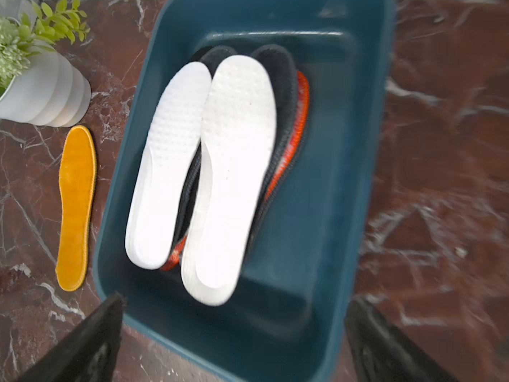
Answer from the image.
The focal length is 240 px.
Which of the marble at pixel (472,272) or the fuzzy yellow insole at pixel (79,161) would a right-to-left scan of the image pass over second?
The fuzzy yellow insole.
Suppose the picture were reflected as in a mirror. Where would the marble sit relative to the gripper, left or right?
Left.
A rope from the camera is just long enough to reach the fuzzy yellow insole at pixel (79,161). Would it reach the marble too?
Yes.
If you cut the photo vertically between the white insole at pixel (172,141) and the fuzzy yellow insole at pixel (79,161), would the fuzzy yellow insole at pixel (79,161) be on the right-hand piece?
No.
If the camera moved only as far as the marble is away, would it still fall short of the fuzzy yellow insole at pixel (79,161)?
Yes.
